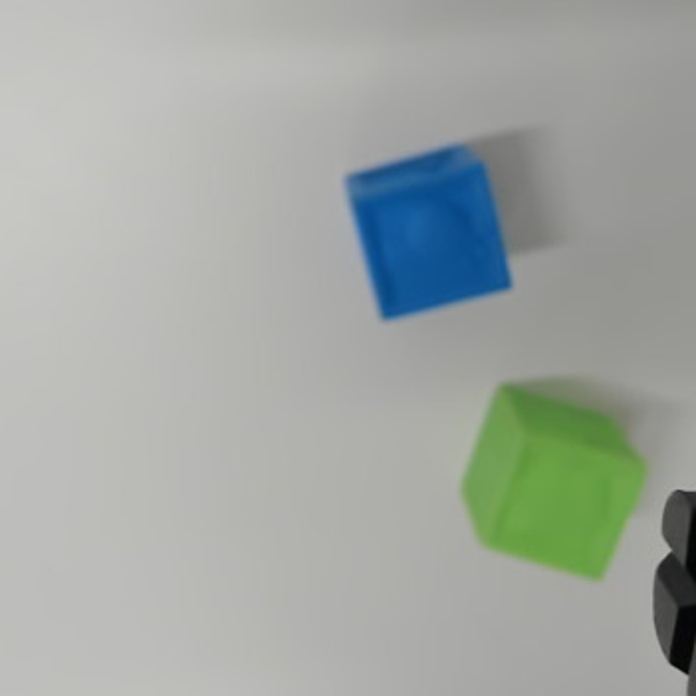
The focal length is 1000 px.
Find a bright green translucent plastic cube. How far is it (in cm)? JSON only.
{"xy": [552, 482], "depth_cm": 42.1}
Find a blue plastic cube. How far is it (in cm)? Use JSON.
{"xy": [423, 209], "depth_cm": 39.9}
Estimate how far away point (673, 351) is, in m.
0.459
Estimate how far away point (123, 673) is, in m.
0.501
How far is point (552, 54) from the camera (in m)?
0.432
